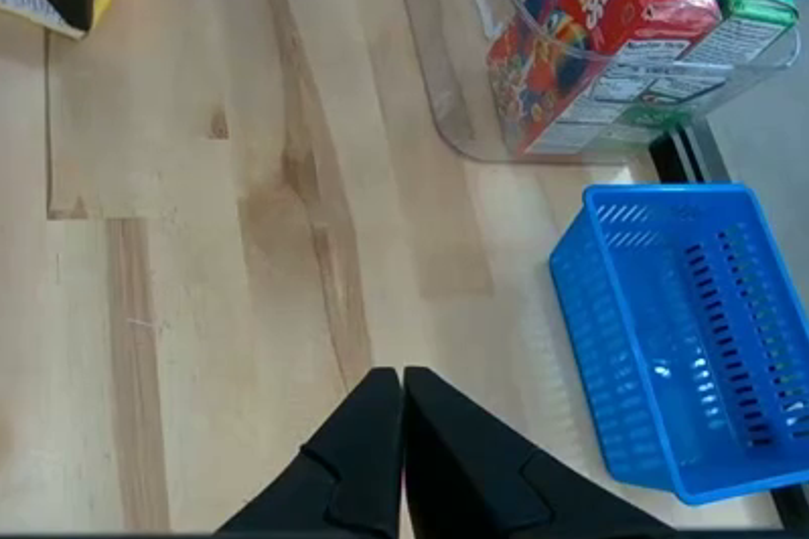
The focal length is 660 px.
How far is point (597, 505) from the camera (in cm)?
6.2
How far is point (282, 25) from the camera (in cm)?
38.0
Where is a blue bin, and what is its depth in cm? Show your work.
Location: (722, 426)
Edge pixels: (580, 368), (799, 307)
Size in the image = sqrt((799 - 580)^2 + (368 - 307)^2) = 227 px
Actual size ≈ 11.5 cm
Depth = focal length * actual size / size in the image = 660 * 11.5 / 227 = 33.4 cm
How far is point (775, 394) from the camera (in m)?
0.343
